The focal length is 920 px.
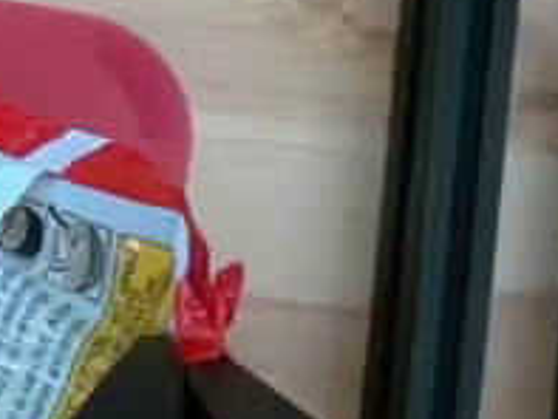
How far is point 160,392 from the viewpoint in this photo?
0.285ft

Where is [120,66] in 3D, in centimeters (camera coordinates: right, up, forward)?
(-3.8, 3.4, 21.7)

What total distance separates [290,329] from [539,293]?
0.231 feet

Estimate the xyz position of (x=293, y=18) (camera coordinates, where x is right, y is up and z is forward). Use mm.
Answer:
(2, 47, 233)

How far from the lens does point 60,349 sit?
107 mm

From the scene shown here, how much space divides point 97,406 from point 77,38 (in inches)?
5.74

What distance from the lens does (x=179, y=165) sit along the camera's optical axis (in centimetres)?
22.3

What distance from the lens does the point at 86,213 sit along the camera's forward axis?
0.367 feet

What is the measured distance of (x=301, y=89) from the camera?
23.4 cm

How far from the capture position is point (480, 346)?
237 millimetres

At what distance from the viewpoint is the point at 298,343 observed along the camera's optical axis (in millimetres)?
235

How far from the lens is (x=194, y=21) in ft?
0.733

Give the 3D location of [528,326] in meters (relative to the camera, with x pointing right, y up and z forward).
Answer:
(0.063, -0.031, 0.259)

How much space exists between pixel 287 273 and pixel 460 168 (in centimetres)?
4.8

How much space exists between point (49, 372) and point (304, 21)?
14.8cm

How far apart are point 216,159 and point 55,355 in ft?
0.405

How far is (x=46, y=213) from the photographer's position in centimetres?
11.2
